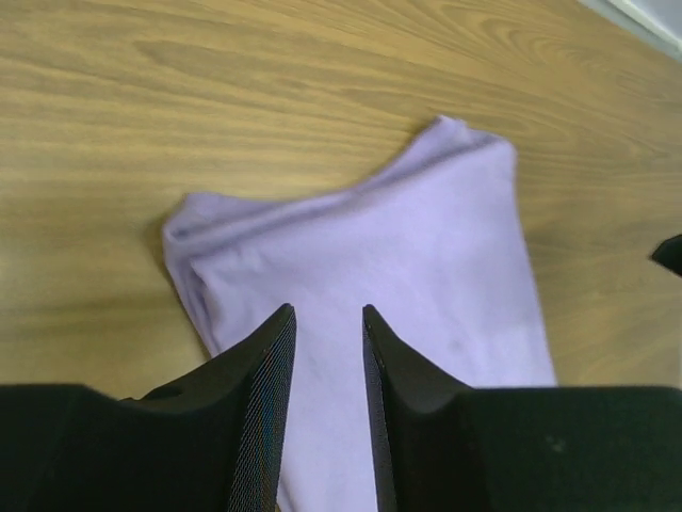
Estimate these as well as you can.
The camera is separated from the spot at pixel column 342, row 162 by 0.26 meters.
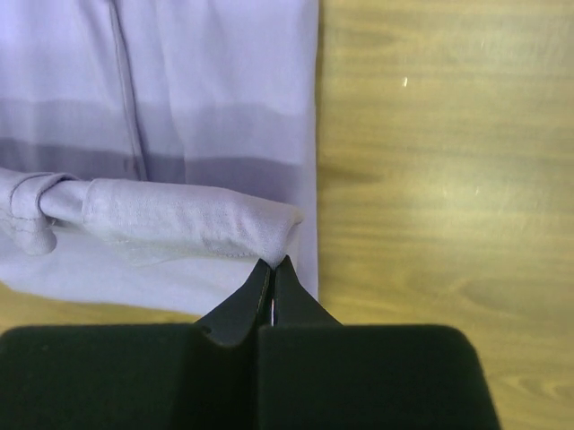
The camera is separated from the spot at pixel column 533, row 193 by 0.19 meters.
